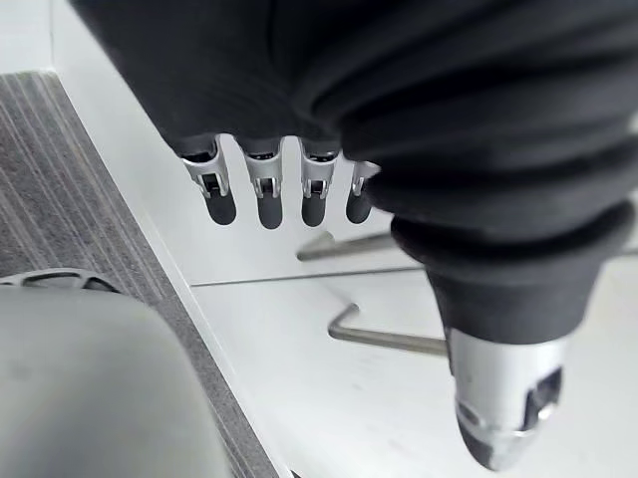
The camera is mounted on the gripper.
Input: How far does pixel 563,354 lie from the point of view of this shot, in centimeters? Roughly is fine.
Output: About 14 cm from the camera.
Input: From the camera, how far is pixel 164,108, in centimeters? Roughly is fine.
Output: The depth is 7 cm.
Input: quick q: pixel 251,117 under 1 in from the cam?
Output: no
